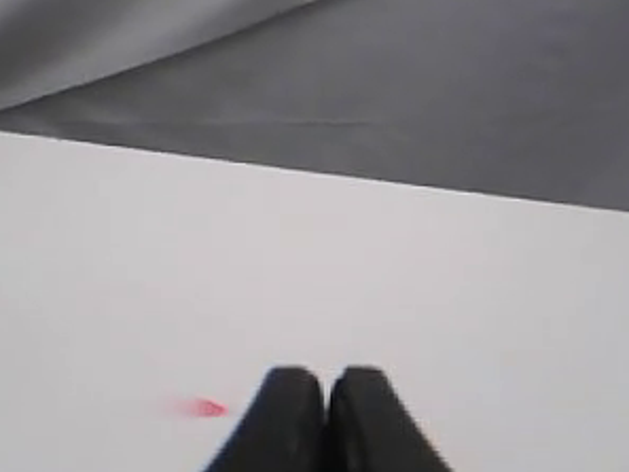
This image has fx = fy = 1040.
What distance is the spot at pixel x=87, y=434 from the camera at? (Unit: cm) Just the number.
47.5
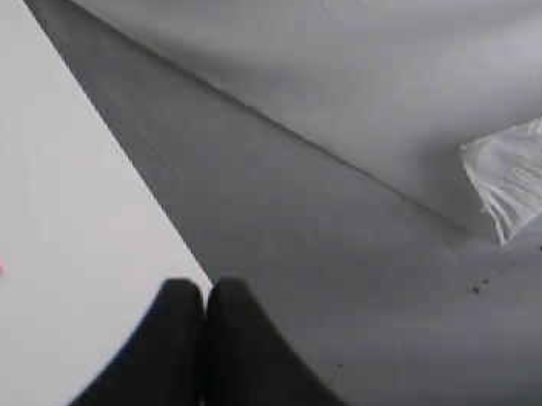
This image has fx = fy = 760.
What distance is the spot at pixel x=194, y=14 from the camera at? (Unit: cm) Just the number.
117.3
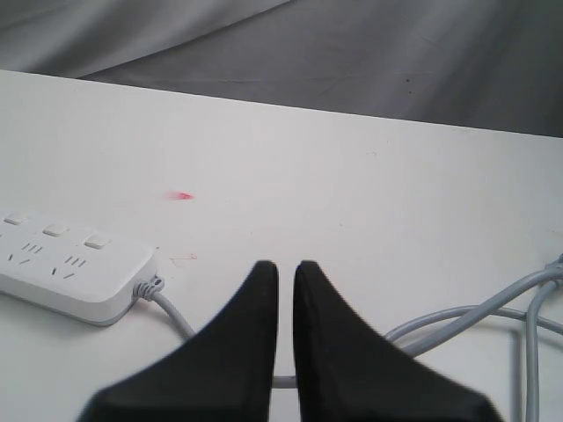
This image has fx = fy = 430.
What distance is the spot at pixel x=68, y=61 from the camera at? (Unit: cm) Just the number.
123.1
